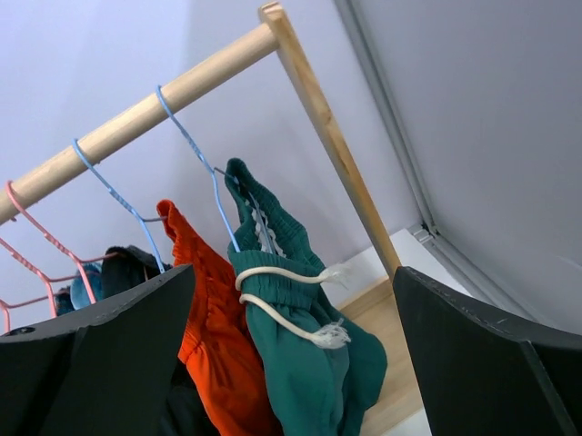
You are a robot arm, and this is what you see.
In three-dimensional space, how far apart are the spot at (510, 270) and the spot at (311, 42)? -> 52.8 centimeters
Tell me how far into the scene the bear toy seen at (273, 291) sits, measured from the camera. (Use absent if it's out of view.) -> absent
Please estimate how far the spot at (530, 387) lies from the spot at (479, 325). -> 1.8 centimeters
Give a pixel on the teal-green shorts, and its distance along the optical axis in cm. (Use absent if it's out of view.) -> (309, 364), 27.3 centimeters
